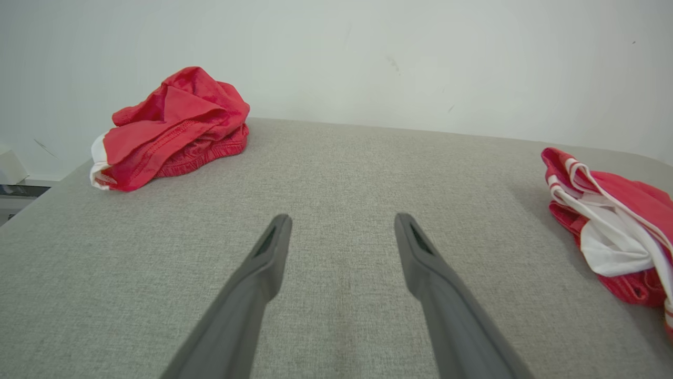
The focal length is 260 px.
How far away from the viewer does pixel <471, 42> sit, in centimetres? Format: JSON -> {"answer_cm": 54.3}
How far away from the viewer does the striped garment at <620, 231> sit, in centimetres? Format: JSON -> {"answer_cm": 19.2}
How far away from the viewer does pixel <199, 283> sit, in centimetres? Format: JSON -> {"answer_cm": 17.9}
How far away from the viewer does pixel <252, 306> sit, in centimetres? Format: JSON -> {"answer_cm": 6.8}
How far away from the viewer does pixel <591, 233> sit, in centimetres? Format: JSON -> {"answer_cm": 20.5}
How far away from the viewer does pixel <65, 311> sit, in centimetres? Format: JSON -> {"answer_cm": 16.0}
